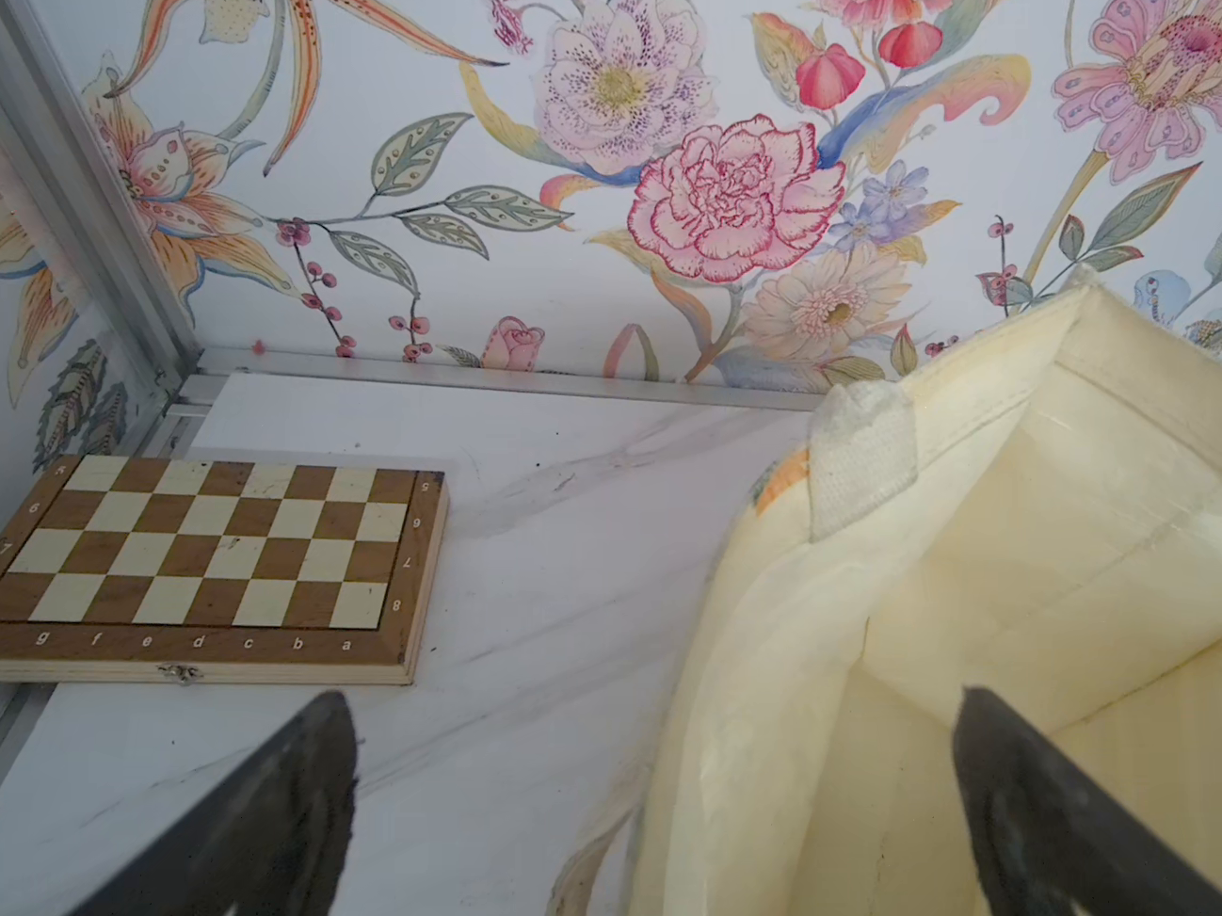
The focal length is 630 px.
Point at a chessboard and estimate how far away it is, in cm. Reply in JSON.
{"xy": [161, 569], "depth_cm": 36.4}
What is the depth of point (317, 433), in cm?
47.3
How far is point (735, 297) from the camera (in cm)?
52.3
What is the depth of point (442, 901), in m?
0.310
